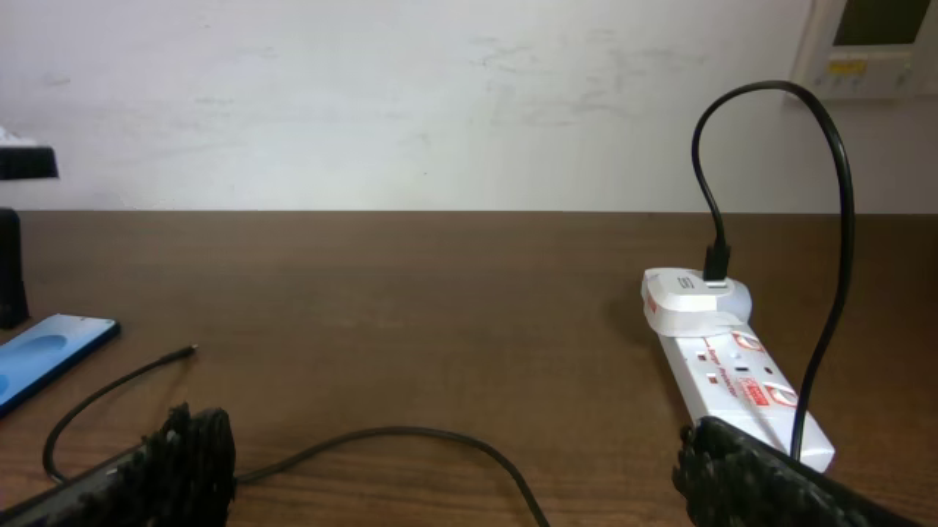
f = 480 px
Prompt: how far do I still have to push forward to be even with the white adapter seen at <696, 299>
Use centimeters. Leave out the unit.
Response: 22.8

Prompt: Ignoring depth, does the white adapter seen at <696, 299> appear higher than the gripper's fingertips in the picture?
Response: yes

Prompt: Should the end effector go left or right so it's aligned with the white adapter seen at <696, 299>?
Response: right

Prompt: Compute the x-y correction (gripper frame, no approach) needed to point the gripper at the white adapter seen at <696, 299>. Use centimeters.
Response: right 16.5 / down 9.5

